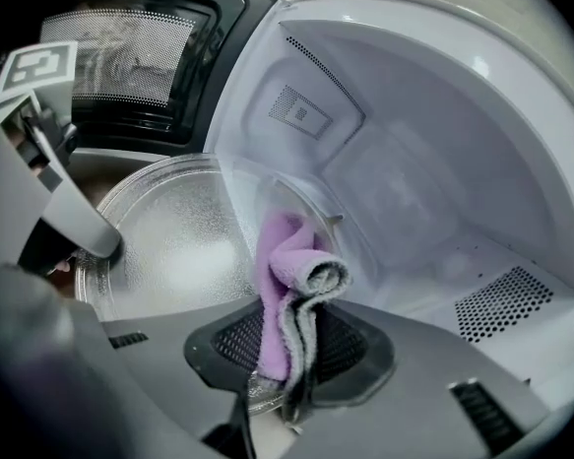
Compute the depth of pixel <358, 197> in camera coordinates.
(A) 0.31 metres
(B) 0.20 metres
A

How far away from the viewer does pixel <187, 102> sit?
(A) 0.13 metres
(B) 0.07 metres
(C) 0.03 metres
A

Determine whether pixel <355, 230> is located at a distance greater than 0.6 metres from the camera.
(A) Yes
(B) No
B

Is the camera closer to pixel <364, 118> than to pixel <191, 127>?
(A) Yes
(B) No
B

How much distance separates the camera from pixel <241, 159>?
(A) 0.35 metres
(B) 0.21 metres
B

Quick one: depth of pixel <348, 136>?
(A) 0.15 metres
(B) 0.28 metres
B

